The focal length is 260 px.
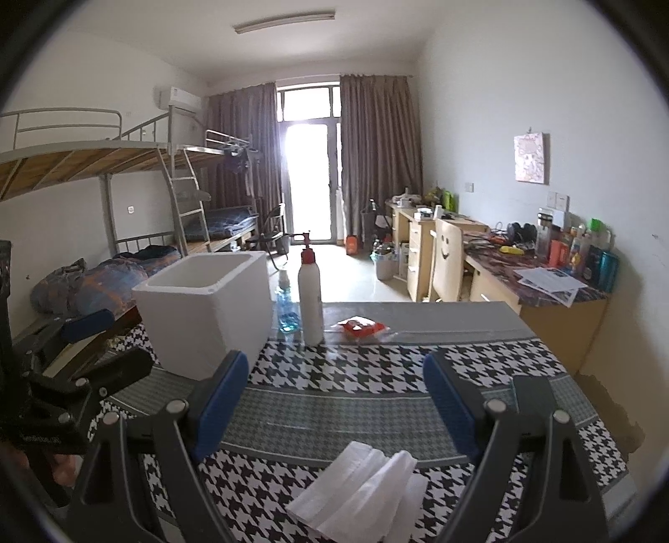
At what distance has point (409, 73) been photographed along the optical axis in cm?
276.4

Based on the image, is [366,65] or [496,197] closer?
[496,197]

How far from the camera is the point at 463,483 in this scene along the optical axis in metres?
0.186

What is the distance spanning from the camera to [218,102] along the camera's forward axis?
3.059 metres

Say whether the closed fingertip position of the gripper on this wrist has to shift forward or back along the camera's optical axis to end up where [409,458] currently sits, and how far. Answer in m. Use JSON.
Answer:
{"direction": "forward", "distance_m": 0.072}

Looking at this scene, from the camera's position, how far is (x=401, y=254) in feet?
8.351

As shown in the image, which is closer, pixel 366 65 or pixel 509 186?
pixel 509 186

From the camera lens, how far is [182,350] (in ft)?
1.060

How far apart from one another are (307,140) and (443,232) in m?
3.182

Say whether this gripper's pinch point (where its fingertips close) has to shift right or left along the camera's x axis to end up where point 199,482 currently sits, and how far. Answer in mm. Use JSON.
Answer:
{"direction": "left", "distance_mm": 34}

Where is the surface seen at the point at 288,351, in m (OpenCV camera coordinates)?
(-0.079, 0.115, 0.429)

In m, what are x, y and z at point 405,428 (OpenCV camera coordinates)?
(0.088, 0.176, 0.272)

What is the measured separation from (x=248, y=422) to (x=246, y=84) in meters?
4.460

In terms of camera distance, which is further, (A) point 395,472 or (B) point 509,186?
(B) point 509,186

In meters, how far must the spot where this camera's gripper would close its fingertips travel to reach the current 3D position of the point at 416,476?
0.197

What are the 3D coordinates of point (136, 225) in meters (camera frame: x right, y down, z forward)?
(-2.247, -0.679, 2.213)

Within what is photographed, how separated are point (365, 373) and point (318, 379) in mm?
72

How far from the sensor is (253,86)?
2.959 meters

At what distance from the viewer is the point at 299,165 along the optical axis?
361.6cm

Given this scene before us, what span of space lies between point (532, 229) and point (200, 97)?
4.490 m

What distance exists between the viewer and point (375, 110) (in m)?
3.068

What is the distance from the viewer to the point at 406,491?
0.186m

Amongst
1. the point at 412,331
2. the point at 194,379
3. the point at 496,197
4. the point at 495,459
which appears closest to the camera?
the point at 495,459

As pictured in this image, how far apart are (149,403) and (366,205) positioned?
11.737 feet

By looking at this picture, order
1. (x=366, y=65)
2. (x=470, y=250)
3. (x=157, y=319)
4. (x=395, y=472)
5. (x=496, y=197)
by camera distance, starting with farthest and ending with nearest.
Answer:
(x=366, y=65) → (x=496, y=197) → (x=470, y=250) → (x=157, y=319) → (x=395, y=472)

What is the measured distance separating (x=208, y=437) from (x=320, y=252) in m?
3.614

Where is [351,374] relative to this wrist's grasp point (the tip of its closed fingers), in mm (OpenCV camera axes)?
(24, 99, 245)
